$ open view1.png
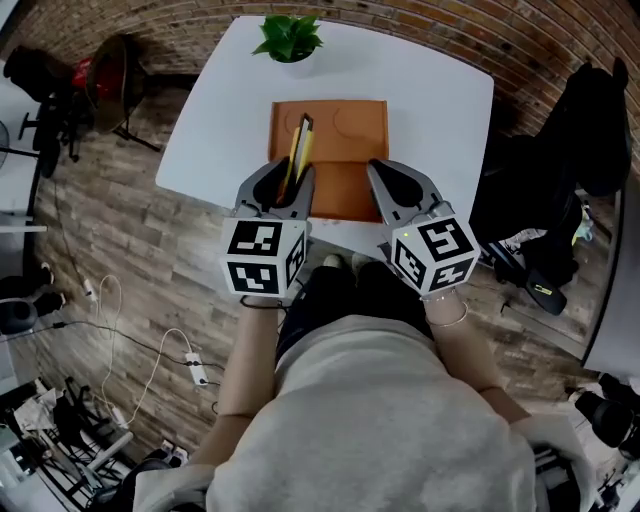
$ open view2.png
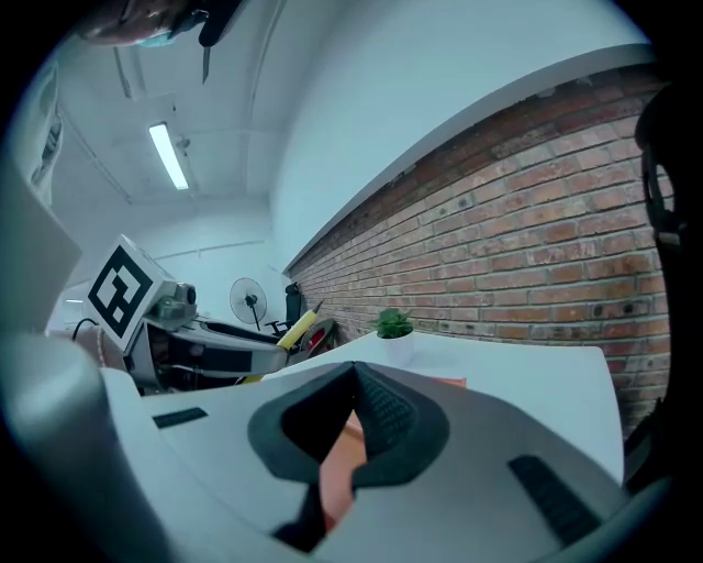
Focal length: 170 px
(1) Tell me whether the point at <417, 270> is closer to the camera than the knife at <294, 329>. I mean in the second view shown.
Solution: No
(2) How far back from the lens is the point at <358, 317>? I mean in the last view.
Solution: 1255 millimeters
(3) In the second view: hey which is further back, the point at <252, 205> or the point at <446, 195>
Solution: The point at <252, 205>
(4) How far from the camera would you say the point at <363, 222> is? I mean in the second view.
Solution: 1002 millimeters
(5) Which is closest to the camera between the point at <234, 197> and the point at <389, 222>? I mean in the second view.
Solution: The point at <389, 222>
